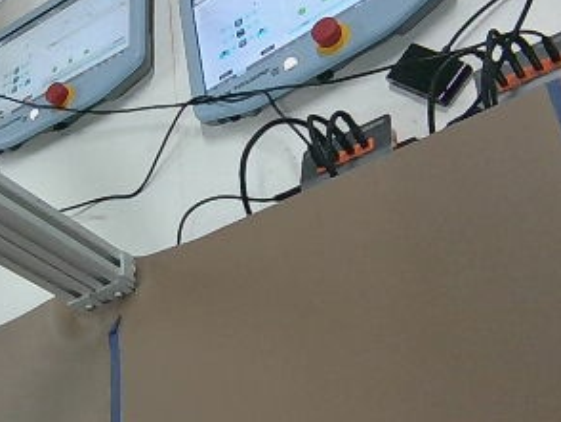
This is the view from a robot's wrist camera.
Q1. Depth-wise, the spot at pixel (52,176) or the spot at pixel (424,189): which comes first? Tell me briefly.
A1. I'd say the spot at pixel (424,189).

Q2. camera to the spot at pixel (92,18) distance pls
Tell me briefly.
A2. I'd estimate 114.2 centimeters.

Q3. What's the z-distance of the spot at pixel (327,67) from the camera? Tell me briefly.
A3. About 87.1 centimeters from the camera.

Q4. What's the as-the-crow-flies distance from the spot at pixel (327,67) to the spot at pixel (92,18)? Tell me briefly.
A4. They're about 41.5 centimeters apart.

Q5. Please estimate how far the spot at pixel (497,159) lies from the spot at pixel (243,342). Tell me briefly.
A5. Estimated: 23.1 centimeters.

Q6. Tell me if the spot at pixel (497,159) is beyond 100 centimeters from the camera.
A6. nope

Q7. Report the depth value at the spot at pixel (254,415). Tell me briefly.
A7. Its depth is about 64.5 centimeters.

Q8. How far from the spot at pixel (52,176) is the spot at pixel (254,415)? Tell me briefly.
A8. Estimated: 54.5 centimeters.

